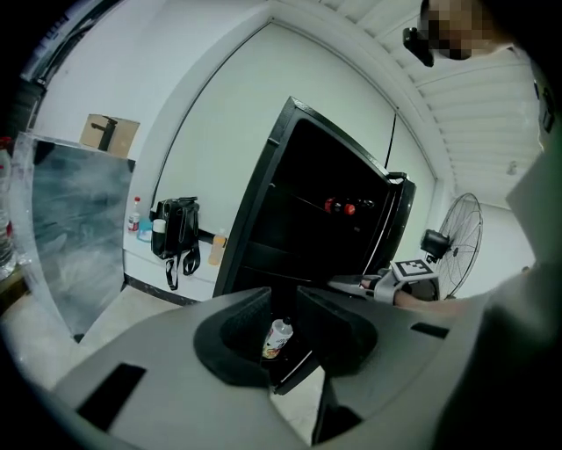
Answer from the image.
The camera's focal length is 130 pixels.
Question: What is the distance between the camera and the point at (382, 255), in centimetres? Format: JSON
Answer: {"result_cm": 30.4}

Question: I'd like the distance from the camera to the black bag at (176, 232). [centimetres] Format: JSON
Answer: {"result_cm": 56.5}

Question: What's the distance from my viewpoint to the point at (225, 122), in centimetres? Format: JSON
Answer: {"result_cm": 70.7}

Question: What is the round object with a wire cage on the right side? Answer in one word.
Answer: Fan

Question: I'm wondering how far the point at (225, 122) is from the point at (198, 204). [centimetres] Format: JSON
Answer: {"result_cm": 56.8}

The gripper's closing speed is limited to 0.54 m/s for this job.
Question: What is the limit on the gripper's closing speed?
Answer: The gripper's closing speed is limited to 0.54 m/s.

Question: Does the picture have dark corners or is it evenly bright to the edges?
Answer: The corners of the picture are dark, as with a fisheye lens.

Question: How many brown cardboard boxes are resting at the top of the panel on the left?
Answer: One box

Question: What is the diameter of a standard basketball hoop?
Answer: A standard basketball hoop is about 46 cm (18 inches) in diameter.

